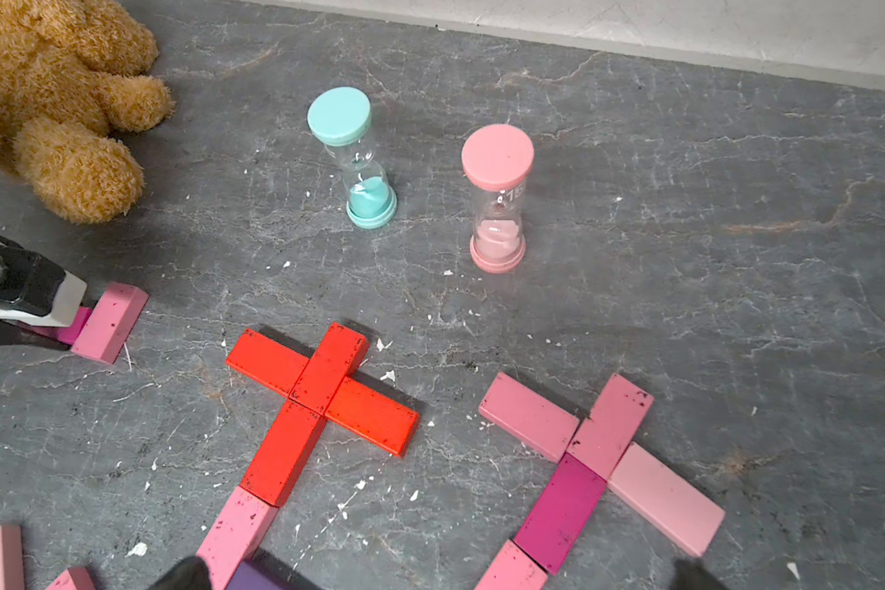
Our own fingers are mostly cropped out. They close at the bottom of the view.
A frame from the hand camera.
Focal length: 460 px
[request] If the hand keeps moving straight where it points, how far until the fingertips are level with the red block @ column 280, row 458 (centimeters)?
[reply] 17.1
[request] Along the direction of approach, how far does the pink hourglass timer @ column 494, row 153 lie ahead of the tips (centimeters)?
[reply] 23.1
[request] The pink hourglass timer on the left side of the tool? True or false?
[reply] False.
[request] lateral delta fingertips to the red block @ column 280, row 458
(in centimeters) Use signs: + is right.
[reply] -11.1
